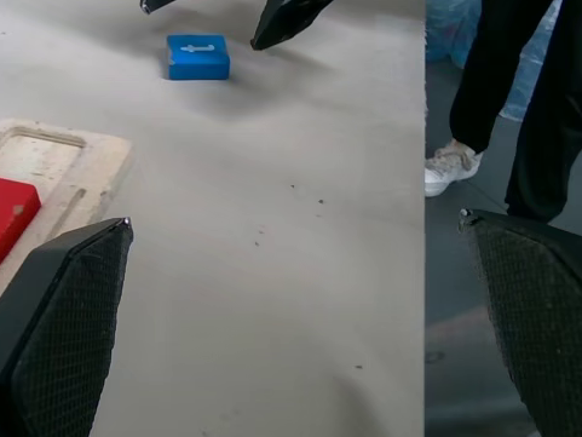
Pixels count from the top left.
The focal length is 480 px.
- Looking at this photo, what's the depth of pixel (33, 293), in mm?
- 64 mm
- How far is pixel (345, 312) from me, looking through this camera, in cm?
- 15.2 cm
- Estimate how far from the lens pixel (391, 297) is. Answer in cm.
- 16.0 cm
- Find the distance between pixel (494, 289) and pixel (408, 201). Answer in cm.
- 10.5 cm
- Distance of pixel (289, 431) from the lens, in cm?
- 12.4 cm
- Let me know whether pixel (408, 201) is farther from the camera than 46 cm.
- no
